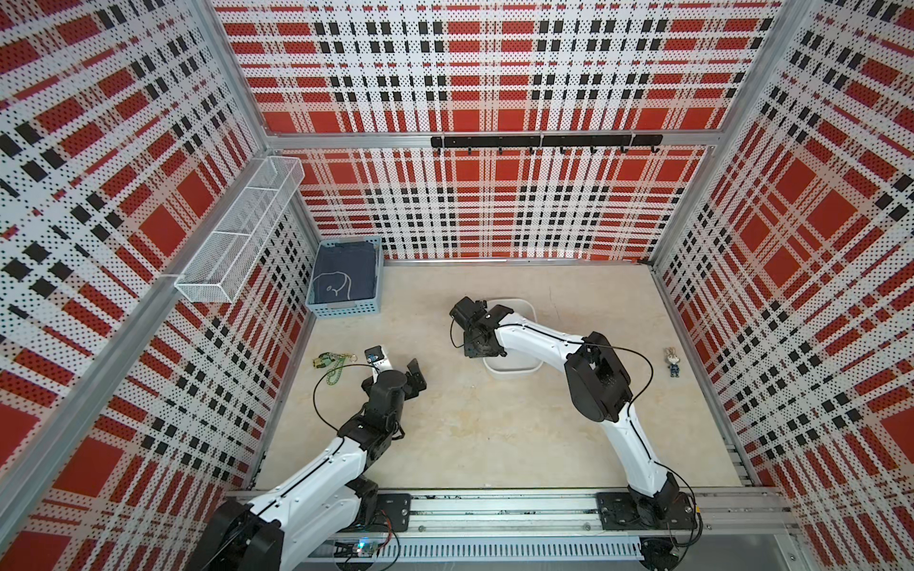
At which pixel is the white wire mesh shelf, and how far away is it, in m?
(220, 269), 0.702 m
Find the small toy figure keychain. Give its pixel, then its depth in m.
(671, 359), 0.964 m
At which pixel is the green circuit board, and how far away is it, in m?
(367, 549), 0.698 m
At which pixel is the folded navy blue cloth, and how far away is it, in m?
(343, 272), 1.096 m
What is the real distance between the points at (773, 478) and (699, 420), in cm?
17.5
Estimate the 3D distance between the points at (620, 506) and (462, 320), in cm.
52.5
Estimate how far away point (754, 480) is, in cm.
83.4
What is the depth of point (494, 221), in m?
1.172
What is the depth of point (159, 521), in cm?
61.6
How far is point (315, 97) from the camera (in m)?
0.846
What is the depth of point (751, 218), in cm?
84.8
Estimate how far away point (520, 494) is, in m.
0.783
